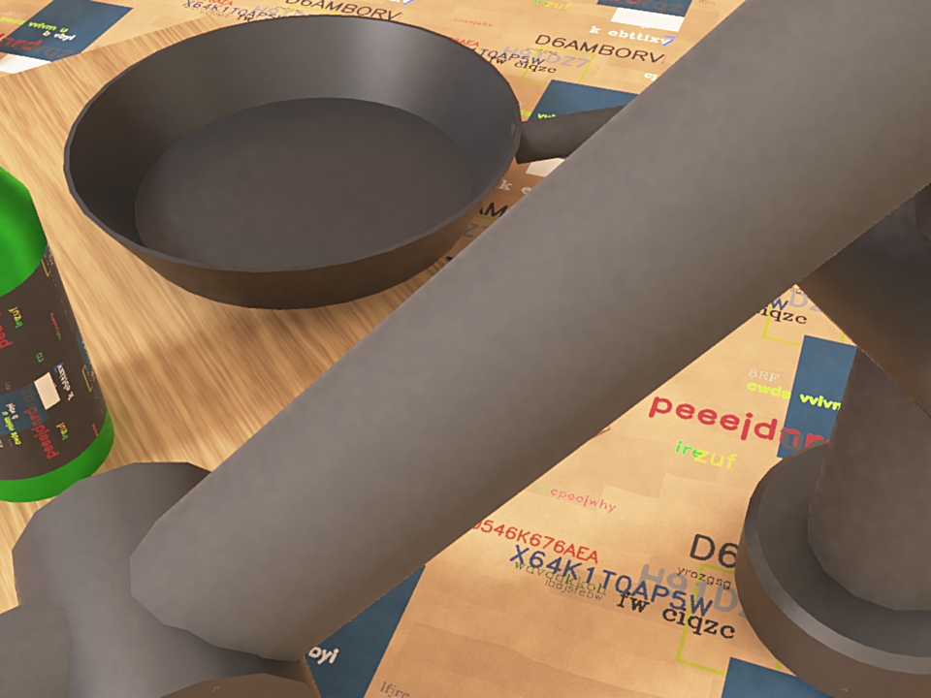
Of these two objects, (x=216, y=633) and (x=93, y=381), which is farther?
(x=93, y=381)

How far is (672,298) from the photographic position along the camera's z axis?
0.868ft

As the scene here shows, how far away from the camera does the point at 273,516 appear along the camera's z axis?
0.31m

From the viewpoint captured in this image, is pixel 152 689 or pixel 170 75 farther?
pixel 170 75

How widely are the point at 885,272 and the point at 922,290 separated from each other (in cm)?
1.3

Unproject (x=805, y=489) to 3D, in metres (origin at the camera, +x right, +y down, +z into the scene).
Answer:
(0.129, 0.053, 0.432)

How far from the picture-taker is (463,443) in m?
0.29

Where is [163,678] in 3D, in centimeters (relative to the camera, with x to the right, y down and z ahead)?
(-8.3, 9.1, 31.3)

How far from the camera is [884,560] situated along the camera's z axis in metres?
0.38

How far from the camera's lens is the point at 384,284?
564mm

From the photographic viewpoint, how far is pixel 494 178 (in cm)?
57.8

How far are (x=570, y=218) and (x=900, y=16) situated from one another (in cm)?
8.3

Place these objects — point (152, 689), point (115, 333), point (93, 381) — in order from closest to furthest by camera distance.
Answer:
point (152, 689)
point (93, 381)
point (115, 333)

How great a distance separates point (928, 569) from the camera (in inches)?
14.82

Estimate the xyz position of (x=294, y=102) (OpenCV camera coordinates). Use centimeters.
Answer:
(-10.4, -15.0, 69.4)

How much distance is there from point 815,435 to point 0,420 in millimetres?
340

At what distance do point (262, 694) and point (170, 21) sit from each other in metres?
0.57

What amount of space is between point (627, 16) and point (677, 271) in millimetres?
553

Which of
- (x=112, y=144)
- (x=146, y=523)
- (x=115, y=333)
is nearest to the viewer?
(x=146, y=523)

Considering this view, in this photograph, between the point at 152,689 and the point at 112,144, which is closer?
the point at 152,689

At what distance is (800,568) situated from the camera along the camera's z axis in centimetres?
40.7

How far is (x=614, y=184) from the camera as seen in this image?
0.26m

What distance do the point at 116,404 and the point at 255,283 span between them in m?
0.08
